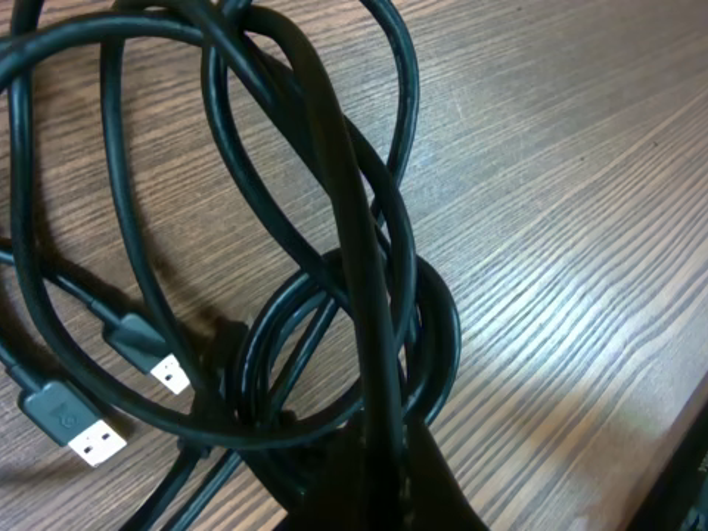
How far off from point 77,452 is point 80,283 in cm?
5.1

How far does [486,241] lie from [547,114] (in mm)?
86

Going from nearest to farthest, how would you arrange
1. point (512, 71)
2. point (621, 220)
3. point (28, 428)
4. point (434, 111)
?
1. point (28, 428)
2. point (434, 111)
3. point (512, 71)
4. point (621, 220)

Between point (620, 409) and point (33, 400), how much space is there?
318 millimetres

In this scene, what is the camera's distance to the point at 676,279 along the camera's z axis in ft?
1.10

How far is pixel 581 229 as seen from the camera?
0.28m

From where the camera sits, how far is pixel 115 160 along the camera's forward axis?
155 mm

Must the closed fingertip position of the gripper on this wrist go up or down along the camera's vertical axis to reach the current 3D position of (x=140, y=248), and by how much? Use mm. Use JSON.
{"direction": "up", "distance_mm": 39}

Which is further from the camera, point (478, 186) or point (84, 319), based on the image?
point (478, 186)

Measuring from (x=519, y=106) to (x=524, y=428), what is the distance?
0.577 ft

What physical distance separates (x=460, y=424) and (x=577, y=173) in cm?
16.1

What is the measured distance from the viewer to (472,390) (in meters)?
0.24

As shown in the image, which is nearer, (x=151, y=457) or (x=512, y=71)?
(x=151, y=457)

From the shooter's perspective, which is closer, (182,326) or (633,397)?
(182,326)

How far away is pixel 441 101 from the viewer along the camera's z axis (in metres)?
0.22

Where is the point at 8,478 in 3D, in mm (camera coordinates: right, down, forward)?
(-102, 63, 148)

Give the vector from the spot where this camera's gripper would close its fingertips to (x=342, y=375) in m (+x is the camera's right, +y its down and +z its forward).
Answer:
(-0.011, 0.012, 0.107)

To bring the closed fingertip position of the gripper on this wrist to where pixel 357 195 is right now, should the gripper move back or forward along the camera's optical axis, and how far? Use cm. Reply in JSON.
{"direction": "back", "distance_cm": 1.8}

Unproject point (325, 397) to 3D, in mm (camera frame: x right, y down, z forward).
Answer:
(-11, 54, 198)

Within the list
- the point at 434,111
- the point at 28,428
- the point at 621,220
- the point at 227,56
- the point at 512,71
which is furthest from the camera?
the point at 621,220

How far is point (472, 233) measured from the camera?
236mm

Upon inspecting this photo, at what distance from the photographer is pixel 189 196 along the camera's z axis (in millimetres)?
171

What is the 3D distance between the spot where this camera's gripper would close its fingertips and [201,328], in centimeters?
10.0

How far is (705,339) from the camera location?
0.36 meters

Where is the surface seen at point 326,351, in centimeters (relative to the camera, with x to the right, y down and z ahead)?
(-1.1, 3.5, 19.8)

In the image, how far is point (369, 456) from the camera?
74 millimetres

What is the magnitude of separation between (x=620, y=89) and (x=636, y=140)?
0.04m
